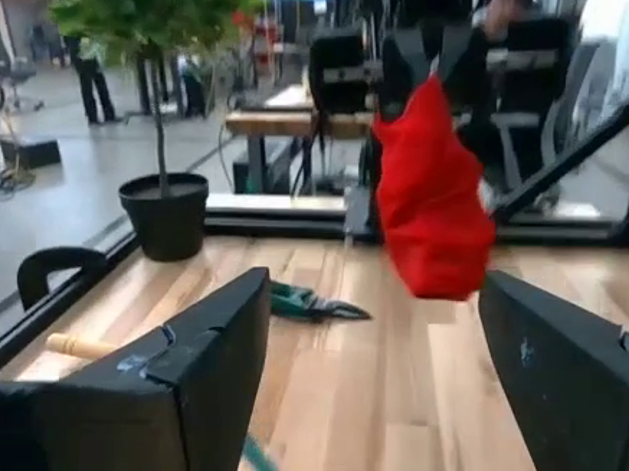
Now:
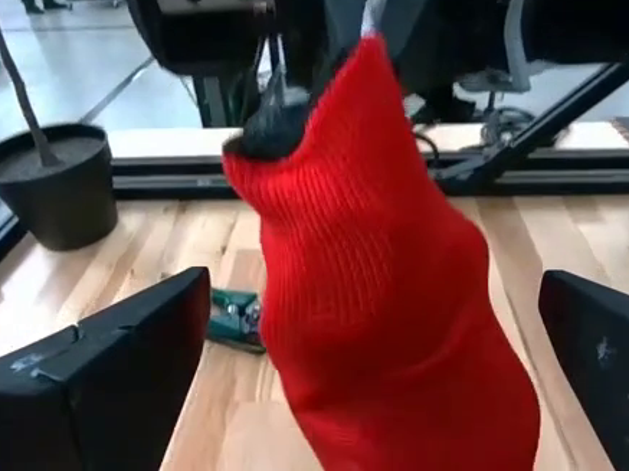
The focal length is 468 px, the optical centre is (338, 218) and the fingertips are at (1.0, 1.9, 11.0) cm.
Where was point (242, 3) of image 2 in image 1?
[364, 77]
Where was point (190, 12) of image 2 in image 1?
[339, 81]
